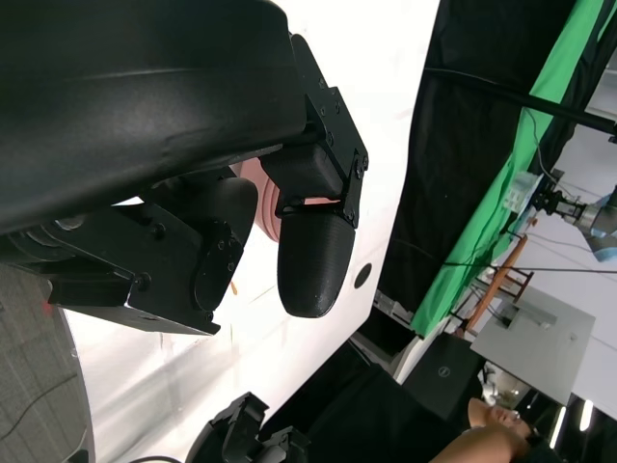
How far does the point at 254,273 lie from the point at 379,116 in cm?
26.9

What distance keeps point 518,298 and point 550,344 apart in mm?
205

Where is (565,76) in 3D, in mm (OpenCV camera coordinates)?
(536, -330, 806)

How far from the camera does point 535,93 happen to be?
778 millimetres

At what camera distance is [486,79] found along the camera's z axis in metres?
0.82

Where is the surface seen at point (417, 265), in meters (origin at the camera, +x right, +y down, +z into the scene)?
(0.308, 0.102, 1.134)

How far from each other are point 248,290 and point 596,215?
1.18 meters

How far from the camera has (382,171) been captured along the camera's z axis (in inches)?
24.07

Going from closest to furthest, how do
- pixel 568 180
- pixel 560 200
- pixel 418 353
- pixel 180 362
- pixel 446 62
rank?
pixel 180 362, pixel 446 62, pixel 560 200, pixel 418 353, pixel 568 180

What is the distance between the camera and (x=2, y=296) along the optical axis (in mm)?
843

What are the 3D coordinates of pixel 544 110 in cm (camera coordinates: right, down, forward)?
(46.5, -24.5, 76.6)

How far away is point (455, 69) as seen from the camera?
85.1 centimetres

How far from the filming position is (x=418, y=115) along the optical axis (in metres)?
0.94

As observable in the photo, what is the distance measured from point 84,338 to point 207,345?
0.17 m

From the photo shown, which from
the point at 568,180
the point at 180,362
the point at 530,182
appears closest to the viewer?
the point at 180,362

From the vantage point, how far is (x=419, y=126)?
94.9 cm

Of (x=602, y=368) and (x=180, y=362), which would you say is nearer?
(x=180, y=362)

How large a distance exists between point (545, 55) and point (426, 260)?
0.58 metres

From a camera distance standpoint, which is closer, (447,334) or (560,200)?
(560,200)

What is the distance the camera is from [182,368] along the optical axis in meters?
0.44

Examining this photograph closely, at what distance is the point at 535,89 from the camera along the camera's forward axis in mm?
768

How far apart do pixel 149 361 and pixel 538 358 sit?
4.923 ft
